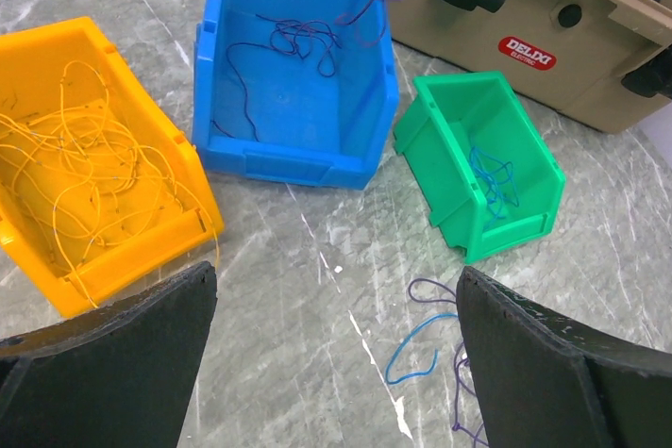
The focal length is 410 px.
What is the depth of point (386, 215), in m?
0.410
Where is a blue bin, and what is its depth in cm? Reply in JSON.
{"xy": [322, 117], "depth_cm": 43.1}
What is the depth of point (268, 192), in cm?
37.6
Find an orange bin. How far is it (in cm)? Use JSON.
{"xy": [79, 172], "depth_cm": 32.3}
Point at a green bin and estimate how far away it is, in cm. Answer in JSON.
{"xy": [466, 113], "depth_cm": 48.5}
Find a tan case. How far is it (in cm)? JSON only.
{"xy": [569, 65], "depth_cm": 50.5}
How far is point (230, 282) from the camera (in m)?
0.331
